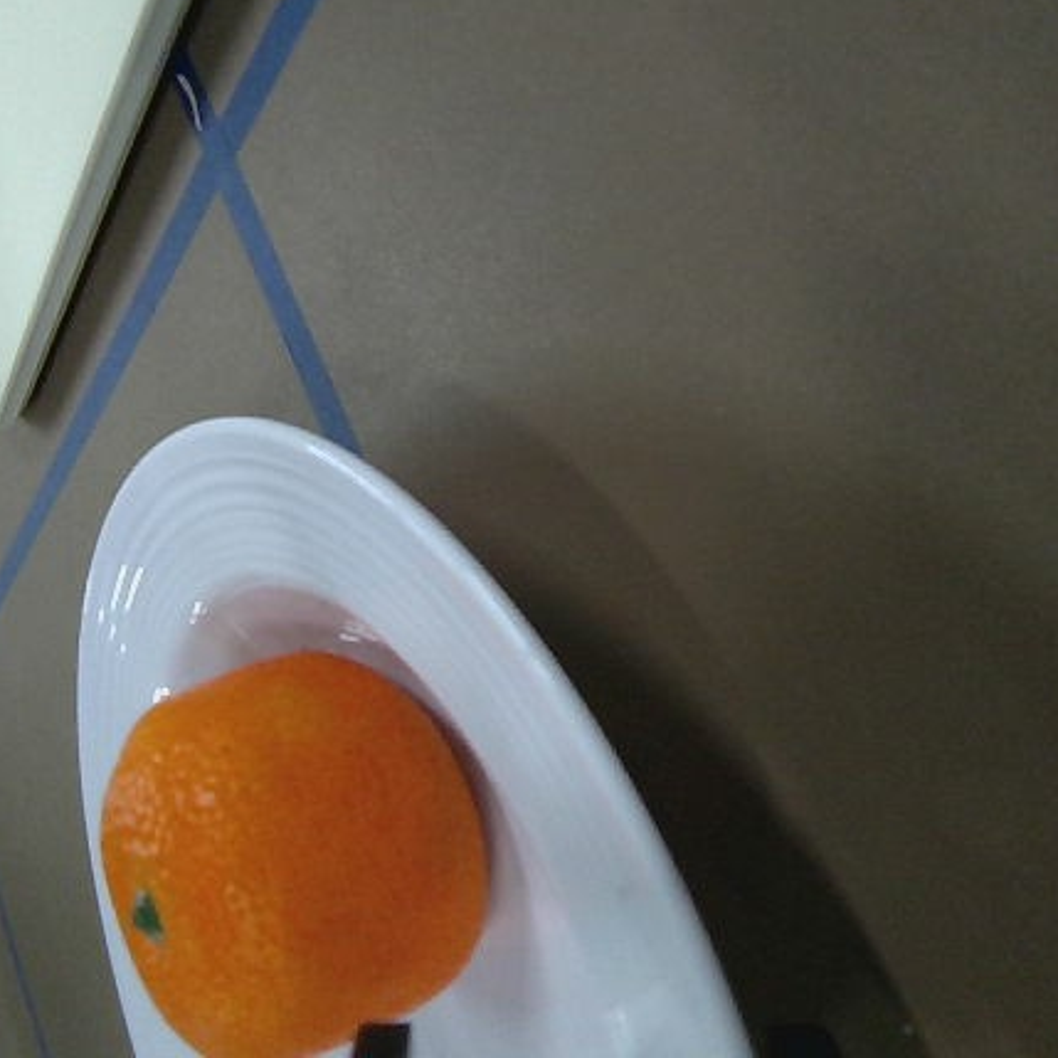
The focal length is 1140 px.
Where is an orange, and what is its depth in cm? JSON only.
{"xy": [289, 817], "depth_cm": 16.9}
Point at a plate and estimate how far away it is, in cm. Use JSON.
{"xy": [252, 541], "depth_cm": 20.2}
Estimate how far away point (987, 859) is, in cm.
13.9
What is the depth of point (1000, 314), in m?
0.127
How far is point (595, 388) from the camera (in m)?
0.176
